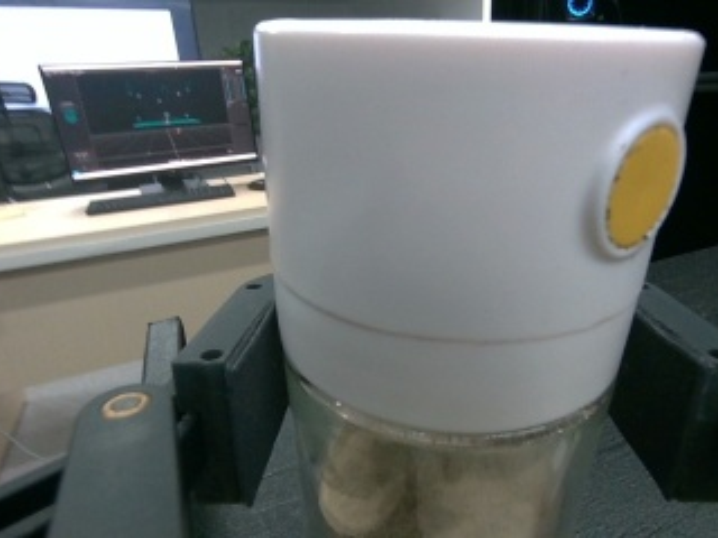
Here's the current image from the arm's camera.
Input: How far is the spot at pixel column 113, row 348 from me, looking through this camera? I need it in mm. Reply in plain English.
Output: 1311mm, roughly.
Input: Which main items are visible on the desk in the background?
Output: A monitor displaying a dark screen and a black keyboard are visible on the desk.
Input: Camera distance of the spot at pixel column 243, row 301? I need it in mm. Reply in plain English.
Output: Roughly 90mm.
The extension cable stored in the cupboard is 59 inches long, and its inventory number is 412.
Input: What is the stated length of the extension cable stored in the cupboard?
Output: The extension cable is stated to be 59 inches long.
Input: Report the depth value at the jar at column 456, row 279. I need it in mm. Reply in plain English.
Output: 55mm.
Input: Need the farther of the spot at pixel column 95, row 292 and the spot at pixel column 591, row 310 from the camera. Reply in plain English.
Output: The spot at pixel column 95, row 292 is deeper.
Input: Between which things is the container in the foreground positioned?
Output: The container is positioned between the two dark jaws of the gripper.
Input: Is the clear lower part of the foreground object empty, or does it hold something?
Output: It holds something.
